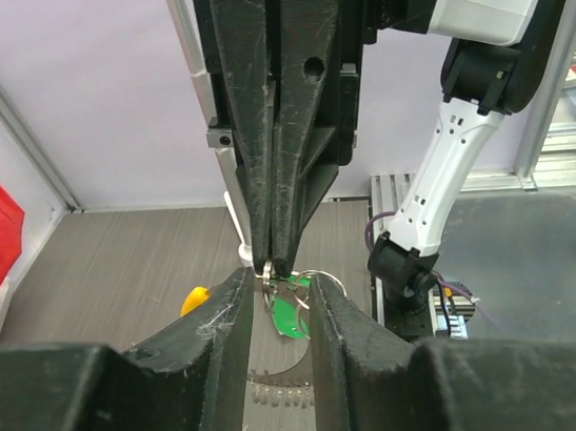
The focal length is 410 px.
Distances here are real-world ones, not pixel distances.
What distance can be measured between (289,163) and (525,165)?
77.8cm

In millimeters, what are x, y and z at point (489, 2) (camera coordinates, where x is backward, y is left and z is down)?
(-354, -171, -181)

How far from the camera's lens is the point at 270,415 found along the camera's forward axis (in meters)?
0.558

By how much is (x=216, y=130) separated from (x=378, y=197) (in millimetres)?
641

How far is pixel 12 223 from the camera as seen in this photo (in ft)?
2.111

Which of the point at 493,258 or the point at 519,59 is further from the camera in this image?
the point at 493,258

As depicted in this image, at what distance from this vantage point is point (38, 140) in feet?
2.874

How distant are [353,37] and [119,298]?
698 mm

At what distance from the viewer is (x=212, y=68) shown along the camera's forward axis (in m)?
0.185

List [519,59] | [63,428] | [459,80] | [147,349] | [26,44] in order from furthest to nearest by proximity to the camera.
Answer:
[26,44] → [459,80] → [519,59] → [147,349] → [63,428]

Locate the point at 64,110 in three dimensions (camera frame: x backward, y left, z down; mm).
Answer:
(-820, 445, -209)

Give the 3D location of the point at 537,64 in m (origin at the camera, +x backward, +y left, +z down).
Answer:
(-0.428, -0.257, -0.156)

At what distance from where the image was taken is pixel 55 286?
2.610 feet

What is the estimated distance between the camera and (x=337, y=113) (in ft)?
0.623

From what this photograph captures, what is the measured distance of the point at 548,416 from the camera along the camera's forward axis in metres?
0.031

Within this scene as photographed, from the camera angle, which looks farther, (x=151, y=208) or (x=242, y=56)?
(x=151, y=208)

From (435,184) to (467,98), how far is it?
0.103 m

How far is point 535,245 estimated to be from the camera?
2.250 ft

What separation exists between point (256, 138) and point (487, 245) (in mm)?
653

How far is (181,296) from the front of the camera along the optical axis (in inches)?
28.68

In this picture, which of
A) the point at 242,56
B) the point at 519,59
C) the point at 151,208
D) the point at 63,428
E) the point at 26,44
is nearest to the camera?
the point at 63,428

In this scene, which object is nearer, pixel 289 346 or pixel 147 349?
pixel 147 349

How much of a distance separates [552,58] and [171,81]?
640 mm
